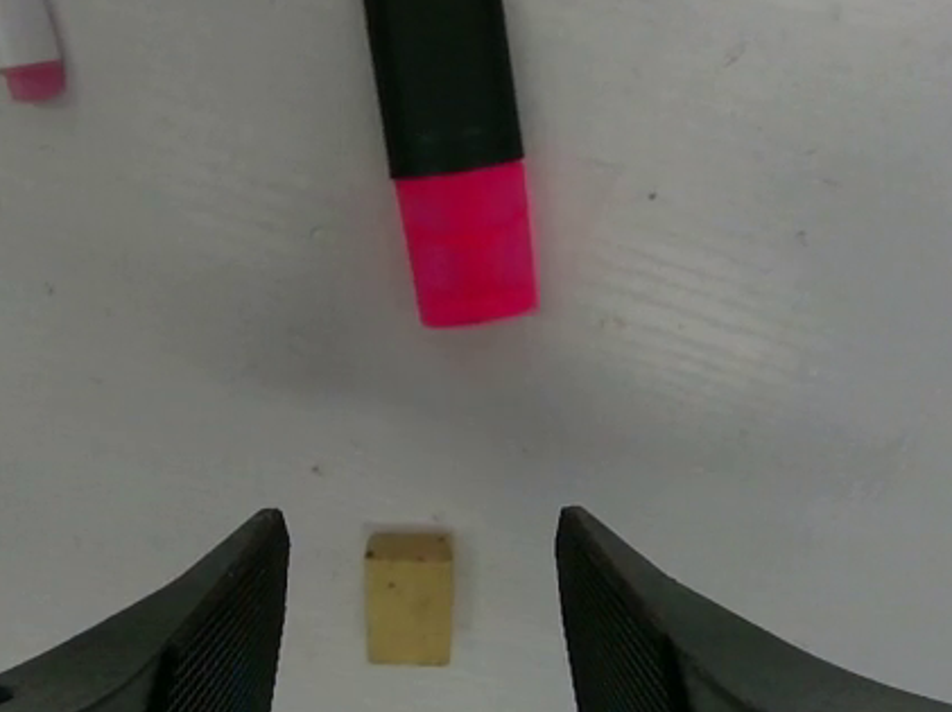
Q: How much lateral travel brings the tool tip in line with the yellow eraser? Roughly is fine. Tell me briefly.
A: 5 mm left or so.
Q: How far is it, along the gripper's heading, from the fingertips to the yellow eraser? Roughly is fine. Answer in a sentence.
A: That'd be 27 mm.
